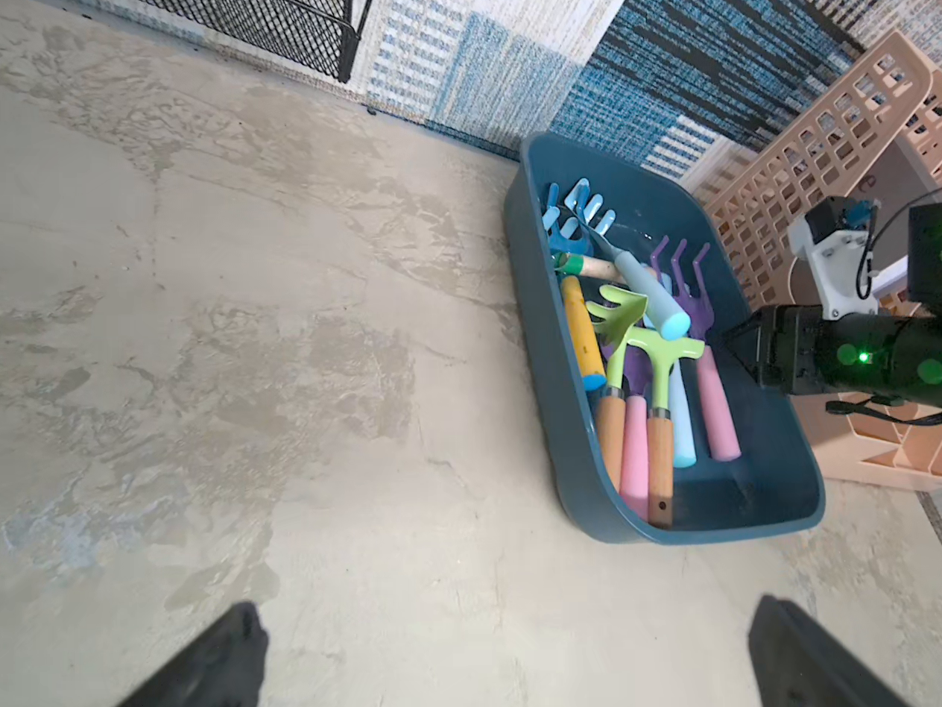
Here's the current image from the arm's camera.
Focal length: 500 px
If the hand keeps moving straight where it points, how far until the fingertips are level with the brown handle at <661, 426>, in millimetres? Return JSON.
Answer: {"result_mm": 281}
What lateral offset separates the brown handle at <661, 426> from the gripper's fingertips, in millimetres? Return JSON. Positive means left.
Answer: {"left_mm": -118}
